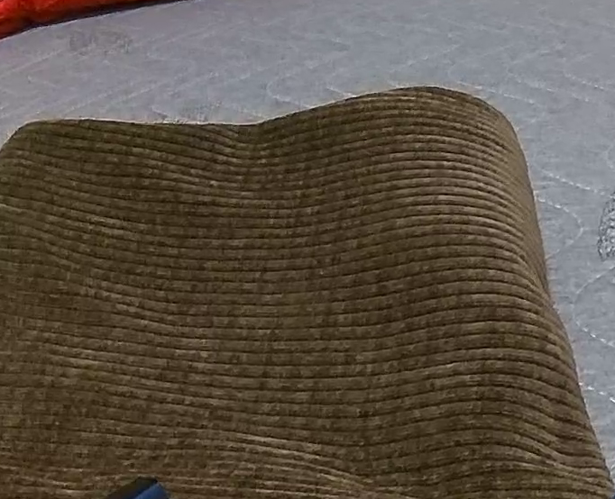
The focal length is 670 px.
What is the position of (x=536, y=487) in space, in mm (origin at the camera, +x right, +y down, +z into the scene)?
(70, 73, 187)

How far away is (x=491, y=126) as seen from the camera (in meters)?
0.33

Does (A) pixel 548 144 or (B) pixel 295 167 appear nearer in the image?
(B) pixel 295 167

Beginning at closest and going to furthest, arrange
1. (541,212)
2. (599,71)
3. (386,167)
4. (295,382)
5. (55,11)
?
(295,382)
(386,167)
(541,212)
(599,71)
(55,11)

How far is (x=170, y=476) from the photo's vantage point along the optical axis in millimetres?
199

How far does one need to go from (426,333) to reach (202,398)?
86mm

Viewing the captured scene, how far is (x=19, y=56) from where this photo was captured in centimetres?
85.9

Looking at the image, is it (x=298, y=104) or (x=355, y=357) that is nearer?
(x=355, y=357)

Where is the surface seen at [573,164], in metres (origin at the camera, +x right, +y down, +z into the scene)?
(0.183, -0.063, 0.440)

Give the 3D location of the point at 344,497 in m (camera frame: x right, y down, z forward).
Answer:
(0.010, 0.073, 0.189)

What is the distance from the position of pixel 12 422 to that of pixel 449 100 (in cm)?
25.1

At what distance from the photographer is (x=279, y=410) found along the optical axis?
0.23m

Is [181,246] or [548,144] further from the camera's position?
[548,144]

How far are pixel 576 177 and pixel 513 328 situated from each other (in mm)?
235

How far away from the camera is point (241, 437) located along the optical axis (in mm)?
220

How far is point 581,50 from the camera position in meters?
0.60

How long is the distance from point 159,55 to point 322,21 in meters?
0.19

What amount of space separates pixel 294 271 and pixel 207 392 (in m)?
0.07

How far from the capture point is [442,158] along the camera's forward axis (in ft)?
0.98

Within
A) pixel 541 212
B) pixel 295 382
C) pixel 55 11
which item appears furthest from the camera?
pixel 55 11

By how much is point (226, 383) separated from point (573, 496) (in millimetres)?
131

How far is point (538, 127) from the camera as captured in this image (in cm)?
48.8

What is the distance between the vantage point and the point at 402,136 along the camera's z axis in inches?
12.23
